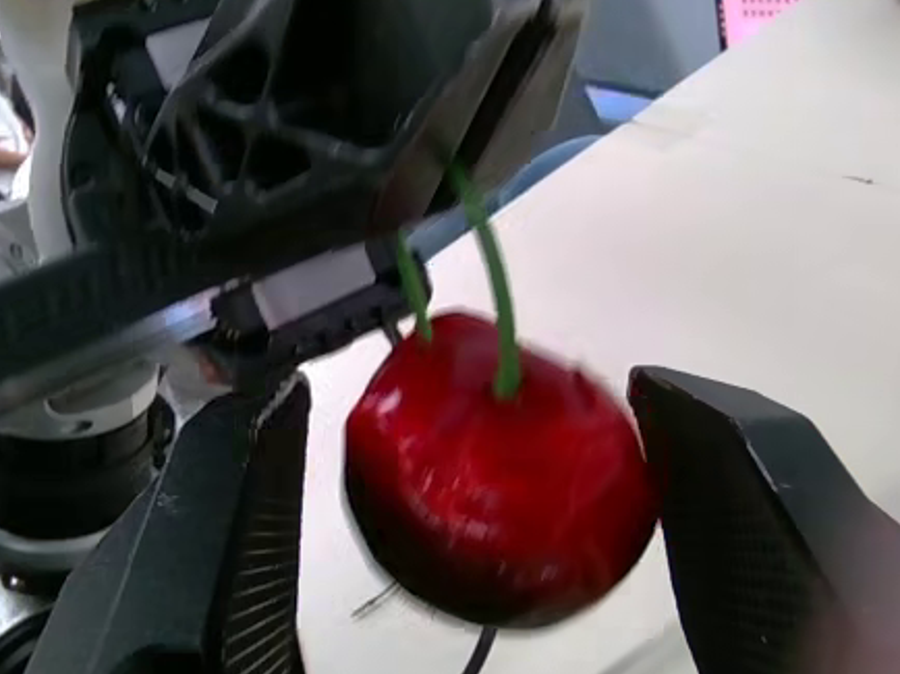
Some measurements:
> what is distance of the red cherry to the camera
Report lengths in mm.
About 82 millimetres.
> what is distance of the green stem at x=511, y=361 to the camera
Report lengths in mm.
About 84 millimetres.
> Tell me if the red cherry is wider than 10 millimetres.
Yes.
